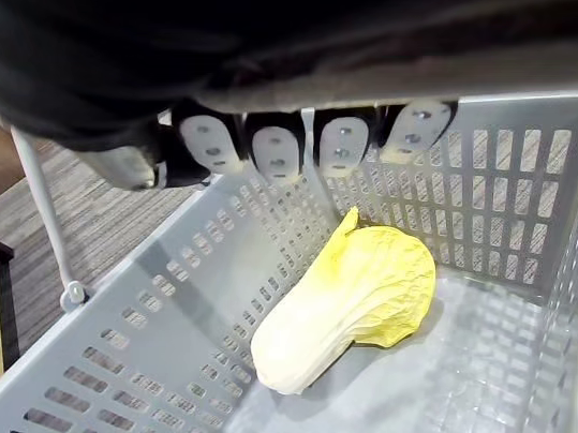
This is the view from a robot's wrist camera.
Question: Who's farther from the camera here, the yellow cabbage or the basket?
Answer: The yellow cabbage is further away.

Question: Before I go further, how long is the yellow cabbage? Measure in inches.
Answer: Somewhere around 6.6 inches.

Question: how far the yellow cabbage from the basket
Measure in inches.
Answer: 6.5 inches

